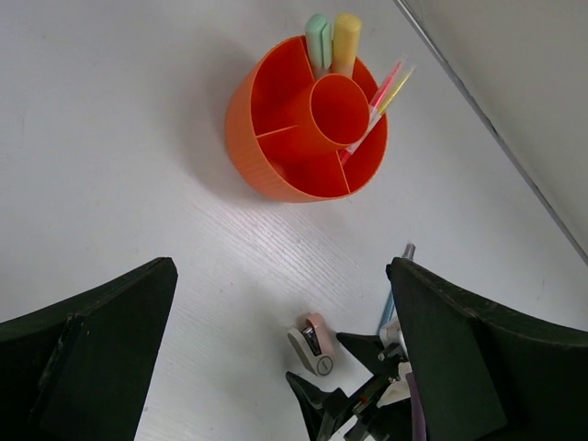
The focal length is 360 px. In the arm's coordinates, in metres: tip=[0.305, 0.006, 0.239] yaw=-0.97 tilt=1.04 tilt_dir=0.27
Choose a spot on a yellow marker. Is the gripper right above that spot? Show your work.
Yellow marker: at (347, 23)
Spot straight below the gripper: (178, 256)
Error right in the image ≈ 0.105 m
Error up in the image ≈ 0.190 m
Image right, in the arm's axes = (cos(yaw), sin(yaw)) = (cos(-0.97), sin(-0.97)) = (0.565, -0.825)
Image up, in the arm's axes = (-sin(yaw), cos(yaw)) = (0.825, 0.565)
Move = error right × image right + error up × image up = 0.105 × (0.565, -0.825) + 0.190 × (0.825, 0.565) = (0.216, 0.021) m
Target = tip + move = (0.305, 0.006) + (0.216, 0.021) = (0.521, 0.027) m
Distance to move = √(0.216² + 0.021²) = 0.217 m
Lined up (within 0.02 m)? 0.217 ≥ 0.02, so no
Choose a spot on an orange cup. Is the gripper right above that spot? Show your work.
Orange cup: at (288, 123)
Spot straight below the gripper: (178, 256)
Error right in the image ≈ 0.077 m
Error up in the image ≈ 0.117 m
Image right, in the arm's axes = (cos(yaw), sin(yaw)) = (cos(-0.97), sin(-0.97)) = (0.565, -0.825)
Image up, in the arm's axes = (-sin(yaw), cos(yaw)) = (0.825, 0.565)
Move = error right × image right + error up × image up = 0.077 × (0.565, -0.825) + 0.117 × (0.825, 0.565) = (0.140, 0.003) m
Target = tip + move = (0.305, 0.006) + (0.140, 0.003) = (0.445, 0.009) m
Distance to move = √(0.140² + 0.003²) = 0.140 m
Lined up (within 0.02 m)? 0.140 ≥ 0.02, so no
